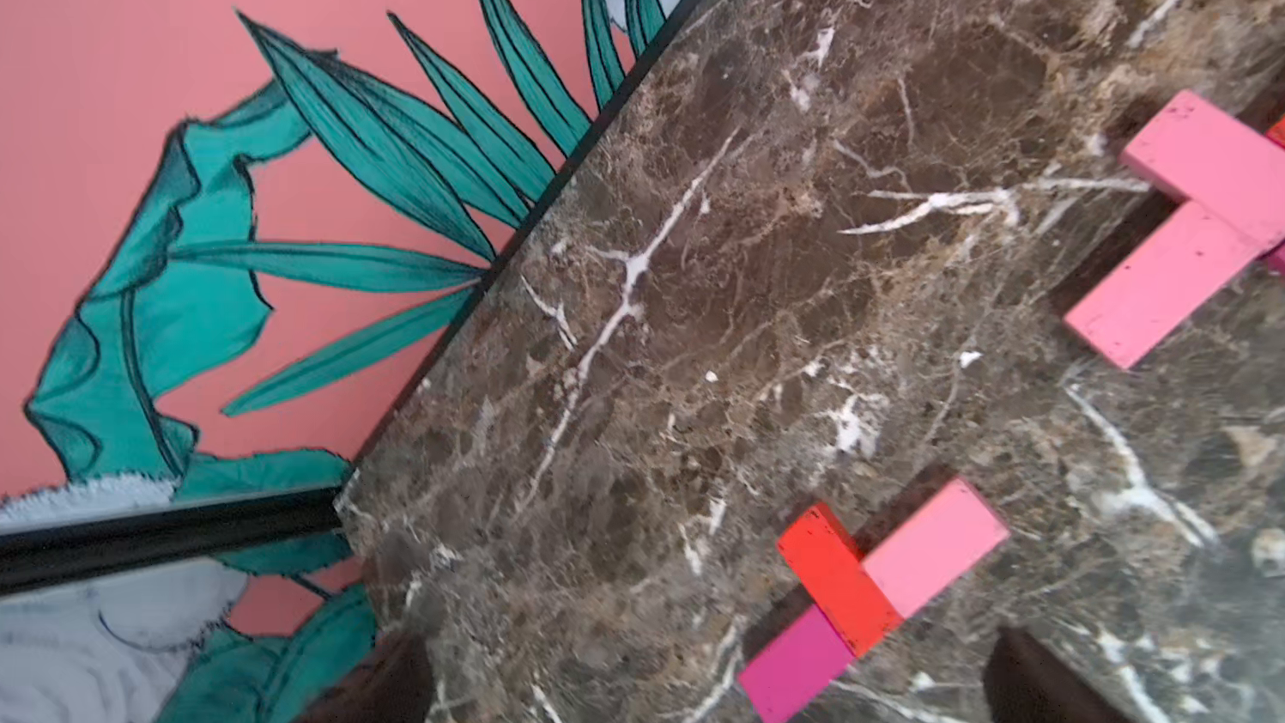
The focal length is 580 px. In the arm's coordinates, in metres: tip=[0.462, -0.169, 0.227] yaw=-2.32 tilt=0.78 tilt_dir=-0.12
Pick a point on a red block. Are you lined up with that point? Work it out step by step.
Red block: at (818, 548)
Where the gripper would land if lowered straight down: (922, 507)
Error right in the image ≈ -0.051 m
Error up in the image ≈ -0.022 m
Image right, in the arm's axes = (cos(yaw), sin(yaw)) = (cos(-2.32), sin(-2.32)) = (-0.681, -0.732)
Image up, in the arm's axes = (-sin(yaw), cos(yaw)) = (0.732, -0.681)
Move = error right · image right + error up · image up = -0.051 · (-0.681, -0.732) + (-0.022) · (0.732, -0.681) = (0.019, 0.052) m
Target = tip + move = (0.462, -0.169) + (0.019, 0.052) = (0.481, -0.117) m
Distance to move = √(0.019² + 0.052²) = 0.055 m
Lined up (within 0.02 m)? 0.055 ≥ 0.02, so no
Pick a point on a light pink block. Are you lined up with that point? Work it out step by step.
Light pink block: at (938, 544)
Where the gripper would land if lowered straight down: (922, 507)
Error right in the image ≈ 0.006 m
Error up in the image ≈ -0.015 m
Image right, in the arm's axes = (cos(yaw), sin(yaw)) = (cos(-2.32), sin(-2.32)) = (-0.681, -0.732)
Image up, in the arm's axes = (-sin(yaw), cos(yaw)) = (0.732, -0.681)
Move = error right · image right + error up · image up = 0.006 · (-0.681, -0.732) + (-0.015) · (0.732, -0.681) = (-0.015, 0.006) m
Target = tip + move = (0.462, -0.169) + (-0.015, 0.006) = (0.447, -0.163) m
Distance to move = √((-0.015)² + 0.006²) = 0.016 m
Lined up (within 0.02 m)? 0.016 < 0.02, so yes
